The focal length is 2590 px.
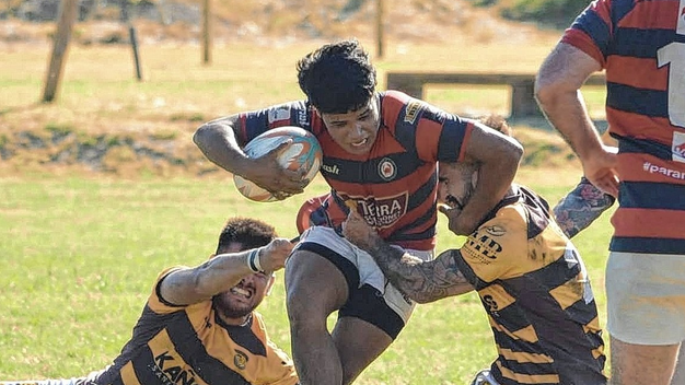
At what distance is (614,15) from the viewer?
8.84 metres

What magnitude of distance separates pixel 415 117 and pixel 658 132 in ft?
7.74

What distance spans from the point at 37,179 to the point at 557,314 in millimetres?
27862

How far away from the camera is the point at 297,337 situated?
10.7 m

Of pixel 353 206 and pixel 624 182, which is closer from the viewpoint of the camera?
pixel 624 182

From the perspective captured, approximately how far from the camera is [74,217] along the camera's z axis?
2984 centimetres

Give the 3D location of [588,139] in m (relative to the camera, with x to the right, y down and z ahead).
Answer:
(0.86, -0.19, 9.06)

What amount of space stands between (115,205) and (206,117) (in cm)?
1129

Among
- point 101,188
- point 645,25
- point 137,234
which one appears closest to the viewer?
point 645,25

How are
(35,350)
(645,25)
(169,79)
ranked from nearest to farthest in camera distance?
(645,25) → (35,350) → (169,79)

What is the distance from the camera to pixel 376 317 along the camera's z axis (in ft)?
37.6

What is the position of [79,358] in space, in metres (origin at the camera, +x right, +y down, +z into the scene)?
(-1.57, 0.99, 15.46)

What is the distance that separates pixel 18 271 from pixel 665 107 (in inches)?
533

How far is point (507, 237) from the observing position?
33.5 ft

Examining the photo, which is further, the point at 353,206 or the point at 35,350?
the point at 35,350

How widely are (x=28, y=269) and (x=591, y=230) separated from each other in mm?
7485

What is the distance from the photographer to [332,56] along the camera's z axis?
424 inches

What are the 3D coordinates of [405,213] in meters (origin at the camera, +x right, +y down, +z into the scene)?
(0.29, 0.10, 11.76)

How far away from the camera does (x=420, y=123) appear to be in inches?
438

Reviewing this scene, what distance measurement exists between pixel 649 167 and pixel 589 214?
3.05 meters

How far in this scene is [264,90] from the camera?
5237 cm

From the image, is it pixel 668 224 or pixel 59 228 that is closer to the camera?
pixel 668 224

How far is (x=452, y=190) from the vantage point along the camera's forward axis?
432 inches
